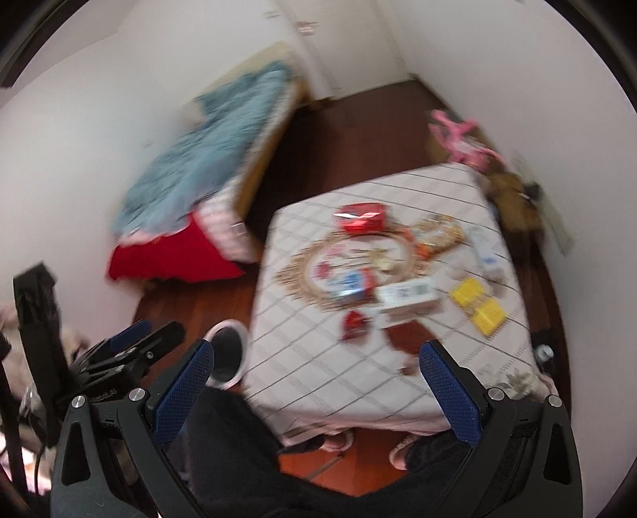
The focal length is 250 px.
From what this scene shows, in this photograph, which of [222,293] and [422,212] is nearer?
[422,212]

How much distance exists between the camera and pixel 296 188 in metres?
1.53

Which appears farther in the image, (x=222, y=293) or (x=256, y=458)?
(x=222, y=293)

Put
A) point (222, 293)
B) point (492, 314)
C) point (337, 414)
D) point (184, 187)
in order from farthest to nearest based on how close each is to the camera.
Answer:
1. point (222, 293)
2. point (184, 187)
3. point (337, 414)
4. point (492, 314)

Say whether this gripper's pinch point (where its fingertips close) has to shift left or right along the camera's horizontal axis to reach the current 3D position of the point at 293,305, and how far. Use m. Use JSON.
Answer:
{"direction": "left", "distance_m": 0.051}

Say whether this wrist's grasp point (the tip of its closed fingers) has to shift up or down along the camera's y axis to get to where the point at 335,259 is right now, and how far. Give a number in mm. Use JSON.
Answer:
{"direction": "up", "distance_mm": 62}

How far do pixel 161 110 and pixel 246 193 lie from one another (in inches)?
89.60

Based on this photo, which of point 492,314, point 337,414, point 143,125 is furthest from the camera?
point 143,125

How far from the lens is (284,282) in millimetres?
572

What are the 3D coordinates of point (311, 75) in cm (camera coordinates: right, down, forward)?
(-5.1, -200.1, 193.9)

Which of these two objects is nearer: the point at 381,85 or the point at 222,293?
the point at 222,293

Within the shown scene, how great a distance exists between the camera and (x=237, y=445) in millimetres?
329

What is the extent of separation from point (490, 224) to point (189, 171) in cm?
107.6

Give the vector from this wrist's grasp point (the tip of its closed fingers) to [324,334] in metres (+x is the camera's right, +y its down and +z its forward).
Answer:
(0.013, 0.082, 0.328)

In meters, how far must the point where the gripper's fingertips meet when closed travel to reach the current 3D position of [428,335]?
0.30

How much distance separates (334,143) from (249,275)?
1.13 m

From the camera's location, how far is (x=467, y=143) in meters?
0.85

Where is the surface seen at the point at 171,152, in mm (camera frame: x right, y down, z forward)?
(-1363, -1118, 1825)

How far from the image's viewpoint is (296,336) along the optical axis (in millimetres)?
483

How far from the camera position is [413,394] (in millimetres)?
331

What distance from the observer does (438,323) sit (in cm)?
36.9

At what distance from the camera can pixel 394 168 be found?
4.037ft

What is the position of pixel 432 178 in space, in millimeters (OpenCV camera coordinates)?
(283, -228, 527)

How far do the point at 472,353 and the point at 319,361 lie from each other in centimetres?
26.8

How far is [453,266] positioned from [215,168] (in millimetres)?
931

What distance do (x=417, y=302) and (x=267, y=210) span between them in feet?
4.36

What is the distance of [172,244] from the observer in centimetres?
108.7
